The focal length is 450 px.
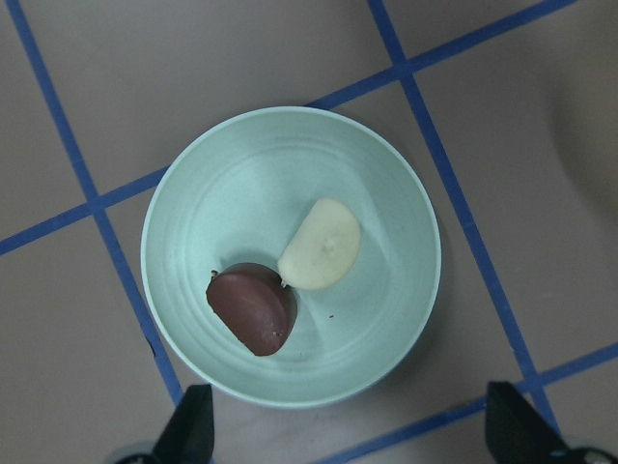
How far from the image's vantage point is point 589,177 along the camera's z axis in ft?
1.016

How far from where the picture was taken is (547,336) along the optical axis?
0.316 m

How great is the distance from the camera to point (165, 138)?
1.056ft

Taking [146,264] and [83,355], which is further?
[83,355]

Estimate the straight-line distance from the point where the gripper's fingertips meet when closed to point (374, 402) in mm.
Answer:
179

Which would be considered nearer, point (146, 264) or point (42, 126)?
point (146, 264)

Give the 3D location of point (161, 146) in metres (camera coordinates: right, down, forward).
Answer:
(-0.109, -0.061, 0.322)

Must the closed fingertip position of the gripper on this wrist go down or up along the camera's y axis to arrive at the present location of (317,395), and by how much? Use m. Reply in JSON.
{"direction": "down", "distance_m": 0.054}

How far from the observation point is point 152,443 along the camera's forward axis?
33.3 cm

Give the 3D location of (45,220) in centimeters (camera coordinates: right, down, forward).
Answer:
(-19.7, -0.8, 32.9)

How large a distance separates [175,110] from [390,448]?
0.948 ft

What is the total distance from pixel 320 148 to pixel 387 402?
7.42 inches

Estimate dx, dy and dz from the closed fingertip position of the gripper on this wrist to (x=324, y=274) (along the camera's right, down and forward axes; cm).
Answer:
(-0.4, -3.2, 12.0)

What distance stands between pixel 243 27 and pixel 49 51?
5.63 inches

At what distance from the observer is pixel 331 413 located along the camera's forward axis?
32.5 cm

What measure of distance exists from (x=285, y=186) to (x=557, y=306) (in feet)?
0.689

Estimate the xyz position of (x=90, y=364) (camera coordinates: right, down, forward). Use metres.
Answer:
(-0.166, 0.100, 0.332)

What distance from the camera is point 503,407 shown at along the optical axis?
0.131m

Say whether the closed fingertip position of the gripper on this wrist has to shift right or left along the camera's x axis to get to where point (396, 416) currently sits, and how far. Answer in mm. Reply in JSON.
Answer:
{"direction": "right", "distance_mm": 48}

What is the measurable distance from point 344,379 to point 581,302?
0.576 ft

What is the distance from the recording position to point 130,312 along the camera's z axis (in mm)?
329

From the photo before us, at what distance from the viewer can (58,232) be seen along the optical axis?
12.96 inches

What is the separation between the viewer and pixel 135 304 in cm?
32.9

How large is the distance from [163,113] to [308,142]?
0.352ft
